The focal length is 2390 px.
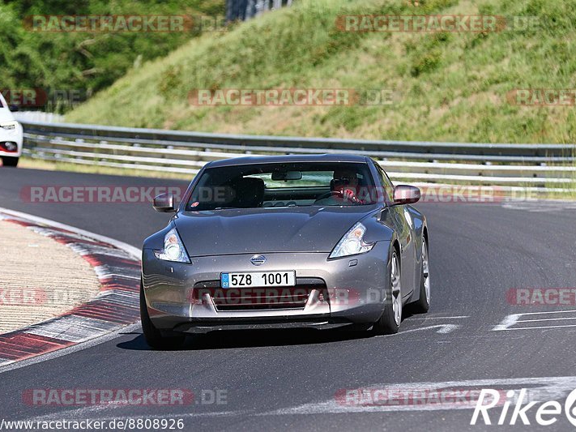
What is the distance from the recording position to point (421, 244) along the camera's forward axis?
66.2 ft

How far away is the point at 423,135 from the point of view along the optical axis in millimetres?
67434

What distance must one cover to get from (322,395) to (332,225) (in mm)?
4155

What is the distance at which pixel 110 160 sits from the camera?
61.6m

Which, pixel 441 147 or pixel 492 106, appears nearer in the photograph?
pixel 441 147

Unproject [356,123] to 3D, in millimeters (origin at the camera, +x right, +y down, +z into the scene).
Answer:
(2094, -2808, 72686)

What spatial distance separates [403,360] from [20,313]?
6.24 meters

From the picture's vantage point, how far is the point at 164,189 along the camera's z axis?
45.7 meters

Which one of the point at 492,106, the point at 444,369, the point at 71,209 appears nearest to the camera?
the point at 444,369

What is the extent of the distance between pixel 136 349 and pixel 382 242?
1.96 meters

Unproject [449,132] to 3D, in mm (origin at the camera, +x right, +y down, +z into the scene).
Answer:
(4497, -2328, 66684)

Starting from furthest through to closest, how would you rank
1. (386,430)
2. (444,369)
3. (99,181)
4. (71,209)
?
(99,181), (71,209), (444,369), (386,430)

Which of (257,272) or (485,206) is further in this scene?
(485,206)

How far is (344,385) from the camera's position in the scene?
44.1 ft

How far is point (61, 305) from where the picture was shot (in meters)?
21.2

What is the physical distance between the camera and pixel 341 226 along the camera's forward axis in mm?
16968

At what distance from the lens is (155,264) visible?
16.9 m

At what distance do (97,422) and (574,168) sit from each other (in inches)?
1284

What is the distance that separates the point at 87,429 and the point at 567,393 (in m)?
2.46

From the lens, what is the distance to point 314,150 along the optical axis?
185 ft

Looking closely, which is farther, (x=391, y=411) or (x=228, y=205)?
(x=228, y=205)

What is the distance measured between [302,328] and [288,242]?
2148mm

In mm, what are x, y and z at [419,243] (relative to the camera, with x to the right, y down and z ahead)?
(1092, 229, 19890)
